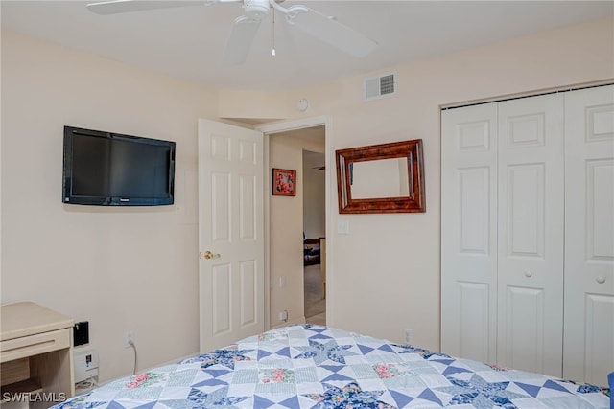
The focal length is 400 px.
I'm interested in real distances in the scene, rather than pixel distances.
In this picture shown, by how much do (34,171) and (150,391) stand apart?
1806mm

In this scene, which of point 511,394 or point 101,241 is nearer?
point 511,394

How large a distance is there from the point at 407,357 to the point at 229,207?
7.17ft

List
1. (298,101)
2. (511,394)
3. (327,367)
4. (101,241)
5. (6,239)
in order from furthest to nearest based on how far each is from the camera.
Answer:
(298,101) > (101,241) > (6,239) > (327,367) > (511,394)

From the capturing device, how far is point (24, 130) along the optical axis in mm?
2475

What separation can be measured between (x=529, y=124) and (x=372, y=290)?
64.8 inches

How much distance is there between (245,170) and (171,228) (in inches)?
33.1

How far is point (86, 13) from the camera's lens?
7.32 ft

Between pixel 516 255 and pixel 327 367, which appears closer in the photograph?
pixel 327 367

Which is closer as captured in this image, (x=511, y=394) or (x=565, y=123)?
(x=511, y=394)

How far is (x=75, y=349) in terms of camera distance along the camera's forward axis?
8.81 feet

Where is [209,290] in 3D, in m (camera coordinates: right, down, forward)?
(-0.81, 0.72, 3.33)

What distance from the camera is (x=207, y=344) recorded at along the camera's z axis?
3.32m

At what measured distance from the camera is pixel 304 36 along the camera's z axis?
8.32 feet

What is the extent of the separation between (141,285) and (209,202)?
83cm

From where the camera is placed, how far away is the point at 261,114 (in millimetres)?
3734

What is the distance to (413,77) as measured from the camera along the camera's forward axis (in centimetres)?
304

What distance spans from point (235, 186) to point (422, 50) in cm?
188

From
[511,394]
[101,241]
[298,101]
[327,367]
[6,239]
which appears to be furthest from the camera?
[298,101]

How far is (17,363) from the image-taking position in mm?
2441

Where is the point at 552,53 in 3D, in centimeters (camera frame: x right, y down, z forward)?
(153, -94, 250)

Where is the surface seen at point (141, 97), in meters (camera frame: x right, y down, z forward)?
(-1.28, -0.83, 3.10)

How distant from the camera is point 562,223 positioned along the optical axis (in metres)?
2.50
